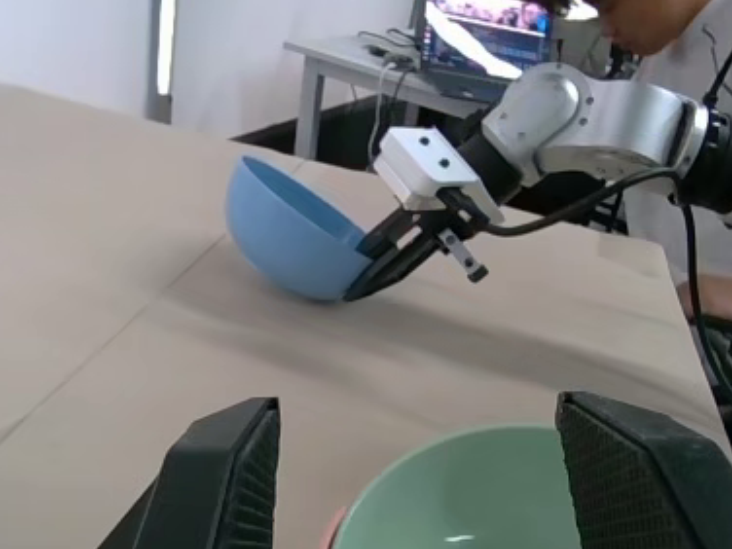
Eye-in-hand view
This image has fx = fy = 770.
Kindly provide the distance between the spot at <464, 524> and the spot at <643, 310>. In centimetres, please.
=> 40.7
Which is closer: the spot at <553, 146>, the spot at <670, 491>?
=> spot at <670, 491>
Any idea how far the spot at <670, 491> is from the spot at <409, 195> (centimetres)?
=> 38.4
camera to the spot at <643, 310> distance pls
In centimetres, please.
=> 65.5
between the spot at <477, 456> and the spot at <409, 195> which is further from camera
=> spot at <409, 195>
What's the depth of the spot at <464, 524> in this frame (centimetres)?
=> 30.5
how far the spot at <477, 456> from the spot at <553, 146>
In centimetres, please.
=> 23.6
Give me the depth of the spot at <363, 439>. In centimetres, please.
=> 41.3
